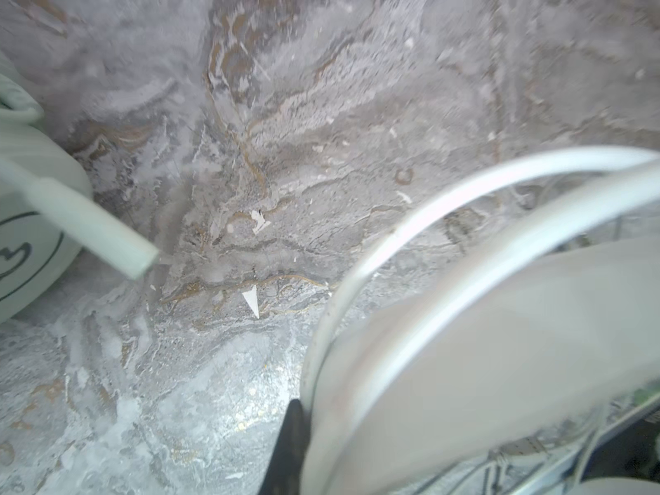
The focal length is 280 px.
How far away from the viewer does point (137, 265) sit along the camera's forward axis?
65mm

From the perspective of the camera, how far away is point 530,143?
0.736 feet

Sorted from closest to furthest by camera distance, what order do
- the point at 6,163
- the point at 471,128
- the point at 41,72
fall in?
the point at 6,163
the point at 41,72
the point at 471,128

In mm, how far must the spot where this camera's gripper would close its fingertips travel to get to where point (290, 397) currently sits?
105

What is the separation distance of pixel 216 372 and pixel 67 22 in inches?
8.44

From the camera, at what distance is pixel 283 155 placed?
18.2 centimetres

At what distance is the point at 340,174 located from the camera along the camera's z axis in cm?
19.1

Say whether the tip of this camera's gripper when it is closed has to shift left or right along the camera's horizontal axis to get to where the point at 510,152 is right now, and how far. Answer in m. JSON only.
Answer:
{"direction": "right", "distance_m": 0.142}

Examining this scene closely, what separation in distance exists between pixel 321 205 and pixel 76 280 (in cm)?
15.6

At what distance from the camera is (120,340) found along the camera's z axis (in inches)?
6.35

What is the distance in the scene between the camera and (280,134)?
0.18m

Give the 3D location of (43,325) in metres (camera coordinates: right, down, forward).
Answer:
(-0.171, 0.043, 0.151)

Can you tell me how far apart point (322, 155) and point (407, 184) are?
0.06 metres

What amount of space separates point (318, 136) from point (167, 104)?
95 millimetres

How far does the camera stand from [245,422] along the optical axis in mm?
180

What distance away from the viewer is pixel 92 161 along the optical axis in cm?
15.6

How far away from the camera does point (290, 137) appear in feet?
0.60

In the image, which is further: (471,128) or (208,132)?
(471,128)

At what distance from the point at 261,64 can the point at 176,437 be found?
0.759ft

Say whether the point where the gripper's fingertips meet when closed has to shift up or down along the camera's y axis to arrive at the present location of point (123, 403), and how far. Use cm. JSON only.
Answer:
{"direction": "down", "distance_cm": 3.8}

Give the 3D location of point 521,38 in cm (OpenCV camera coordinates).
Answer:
(14.0, -14.4, 22.0)

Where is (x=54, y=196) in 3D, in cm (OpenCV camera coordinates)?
(-6.5, -1.1, 6.0)

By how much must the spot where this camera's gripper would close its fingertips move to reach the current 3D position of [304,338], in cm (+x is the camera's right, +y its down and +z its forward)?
(-1.0, 0.5, 9.5)

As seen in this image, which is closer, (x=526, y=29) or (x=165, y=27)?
(x=165, y=27)

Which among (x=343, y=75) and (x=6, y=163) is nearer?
(x=6, y=163)

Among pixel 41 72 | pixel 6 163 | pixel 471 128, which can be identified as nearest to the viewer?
pixel 6 163

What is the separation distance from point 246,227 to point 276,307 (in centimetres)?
5.4
